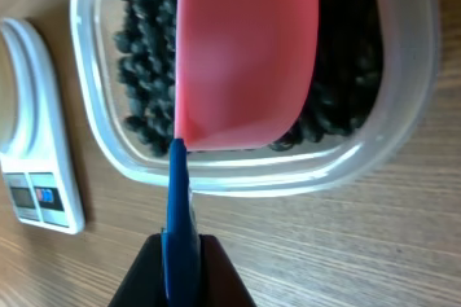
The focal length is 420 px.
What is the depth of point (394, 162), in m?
0.178
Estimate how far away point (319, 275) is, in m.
0.214
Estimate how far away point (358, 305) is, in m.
0.200
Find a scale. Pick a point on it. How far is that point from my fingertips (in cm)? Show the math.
Where the fingertips would meet: pixel (183, 255), depth ≈ 9.5 cm
Scale: pixel (35, 159), depth ≈ 41.1 cm
Forward = object depth - fingertip depth = 41.1 - 9.5 = 31.6 cm
Right of the fingertips ≈ -14.6 cm
Down from the fingertips ≈ 2.2 cm
Distance = sqrt(forward^2 + right^2 + down^2) = sqrt(31.6^2 + (-14.6)^2 + 2.2^2) = 34.9 cm
